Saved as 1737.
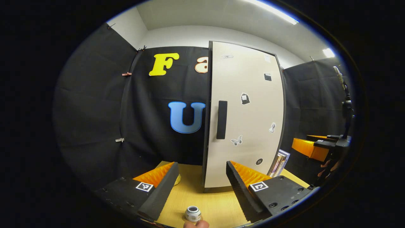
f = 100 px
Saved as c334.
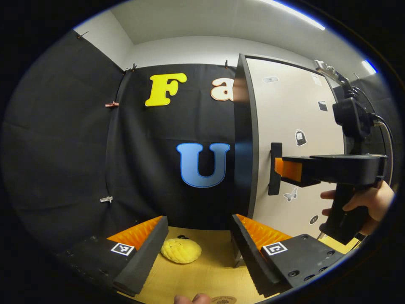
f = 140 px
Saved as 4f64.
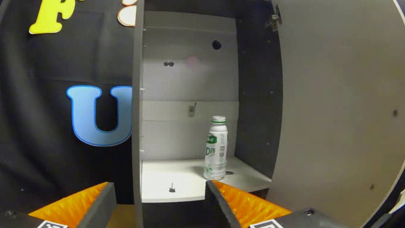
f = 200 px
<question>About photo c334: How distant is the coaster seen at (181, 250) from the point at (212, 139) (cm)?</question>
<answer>68.3 centimeters</answer>
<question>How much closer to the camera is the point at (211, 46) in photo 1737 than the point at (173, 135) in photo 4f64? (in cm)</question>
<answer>27.5 centimeters</answer>
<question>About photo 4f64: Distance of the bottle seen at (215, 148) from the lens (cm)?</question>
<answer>52.2 centimeters</answer>
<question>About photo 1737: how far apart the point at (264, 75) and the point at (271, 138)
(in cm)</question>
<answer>33.6 centimeters</answer>
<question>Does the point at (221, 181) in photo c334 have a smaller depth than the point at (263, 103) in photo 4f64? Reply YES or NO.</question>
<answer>NO</answer>
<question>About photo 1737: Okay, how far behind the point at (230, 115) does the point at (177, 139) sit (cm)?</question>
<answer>45.9 centimeters</answer>
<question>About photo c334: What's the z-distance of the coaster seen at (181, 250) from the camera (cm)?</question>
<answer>41.0 centimeters</answer>
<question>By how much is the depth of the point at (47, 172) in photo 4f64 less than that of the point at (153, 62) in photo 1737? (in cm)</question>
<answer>17.6 centimeters</answer>
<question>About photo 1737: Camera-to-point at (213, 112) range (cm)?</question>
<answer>39.0 centimeters</answer>
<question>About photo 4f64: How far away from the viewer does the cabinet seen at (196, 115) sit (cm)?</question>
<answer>67.9 centimeters</answer>
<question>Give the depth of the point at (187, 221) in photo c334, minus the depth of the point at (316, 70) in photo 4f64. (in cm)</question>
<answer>42.5 centimeters</answer>
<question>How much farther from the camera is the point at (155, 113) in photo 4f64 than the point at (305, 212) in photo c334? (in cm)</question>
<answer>32.9 centimeters</answer>
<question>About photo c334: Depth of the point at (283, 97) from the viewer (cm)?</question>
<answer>31.8 centimeters</answer>
